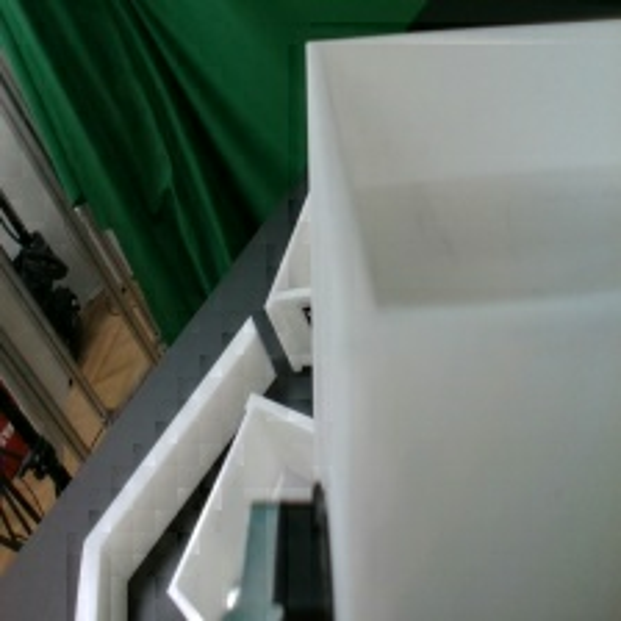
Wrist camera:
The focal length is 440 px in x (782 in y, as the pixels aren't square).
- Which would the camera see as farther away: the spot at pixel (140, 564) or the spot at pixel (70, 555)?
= spot at pixel (70, 555)
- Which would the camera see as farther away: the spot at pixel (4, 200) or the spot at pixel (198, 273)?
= spot at pixel (4, 200)
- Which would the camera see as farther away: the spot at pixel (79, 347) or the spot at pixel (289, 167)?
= spot at pixel (79, 347)
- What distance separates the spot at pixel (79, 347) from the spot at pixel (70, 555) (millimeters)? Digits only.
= 3010
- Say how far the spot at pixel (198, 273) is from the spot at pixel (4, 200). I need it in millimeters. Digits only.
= 2615
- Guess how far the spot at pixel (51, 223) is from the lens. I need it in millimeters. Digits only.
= 2987
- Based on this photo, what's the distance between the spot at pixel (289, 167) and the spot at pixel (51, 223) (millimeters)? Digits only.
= 2583
